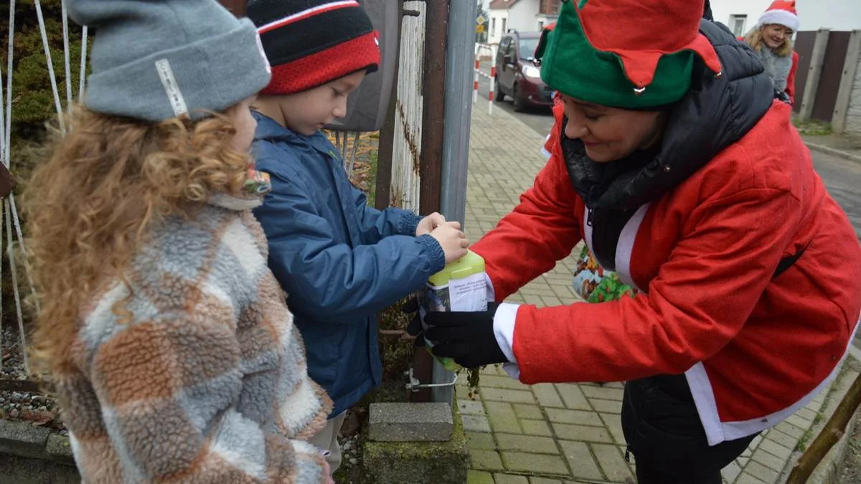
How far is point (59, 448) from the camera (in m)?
2.55
